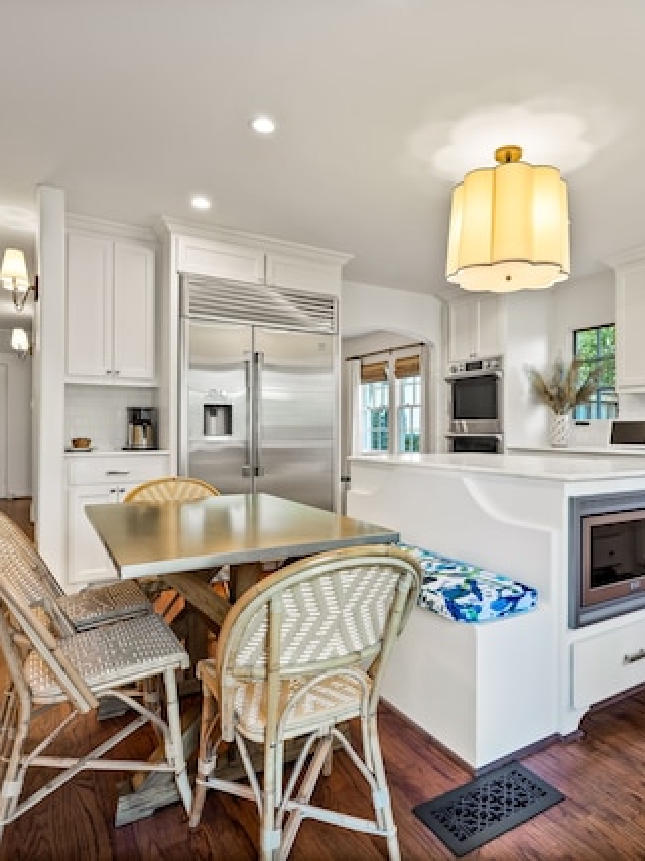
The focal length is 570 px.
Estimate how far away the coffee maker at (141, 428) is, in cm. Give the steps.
Opposite edges: (141, 407), (141, 449)
Real size: about 33.4 cm
Size in pixels = 449 - 407 = 42 px
Distance = focal length * real size / size in pixels = 570 * 33.4 / 42 = 453.3 cm
